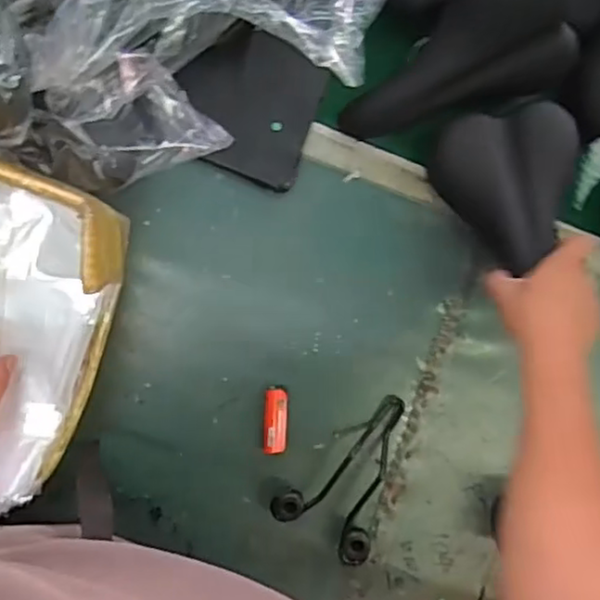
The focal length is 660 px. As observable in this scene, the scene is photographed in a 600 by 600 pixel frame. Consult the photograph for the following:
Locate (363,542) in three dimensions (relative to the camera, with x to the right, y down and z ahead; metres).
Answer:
(0.071, 0.267, 0.745)

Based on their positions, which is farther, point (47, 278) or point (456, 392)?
point (456, 392)

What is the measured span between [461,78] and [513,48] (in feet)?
0.198

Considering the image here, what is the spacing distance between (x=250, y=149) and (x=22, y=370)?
0.326 meters

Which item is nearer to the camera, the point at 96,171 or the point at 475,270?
the point at 96,171

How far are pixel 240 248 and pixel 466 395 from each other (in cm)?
31.8

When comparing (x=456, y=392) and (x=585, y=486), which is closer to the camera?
(x=585, y=486)

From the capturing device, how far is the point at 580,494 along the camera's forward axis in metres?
0.486

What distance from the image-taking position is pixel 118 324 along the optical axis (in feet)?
2.349

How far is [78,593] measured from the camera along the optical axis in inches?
15.23

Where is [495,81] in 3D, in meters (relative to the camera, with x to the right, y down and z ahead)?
(0.212, -0.237, 0.704)

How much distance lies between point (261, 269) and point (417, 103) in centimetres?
25.6

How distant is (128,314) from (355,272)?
0.257 m

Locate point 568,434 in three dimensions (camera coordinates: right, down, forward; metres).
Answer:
(0.216, 0.108, 0.539)

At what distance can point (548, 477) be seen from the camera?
50.5 cm

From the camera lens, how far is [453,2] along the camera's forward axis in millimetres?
676

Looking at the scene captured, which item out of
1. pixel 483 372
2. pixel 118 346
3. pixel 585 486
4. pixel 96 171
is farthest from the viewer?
pixel 483 372

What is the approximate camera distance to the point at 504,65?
0.694 metres

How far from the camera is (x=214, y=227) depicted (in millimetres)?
730

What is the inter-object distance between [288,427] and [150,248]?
252mm

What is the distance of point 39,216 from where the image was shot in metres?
0.610

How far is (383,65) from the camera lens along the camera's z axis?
71.7 centimetres

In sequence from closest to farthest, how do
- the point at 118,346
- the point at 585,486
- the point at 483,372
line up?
the point at 585,486 → the point at 118,346 → the point at 483,372
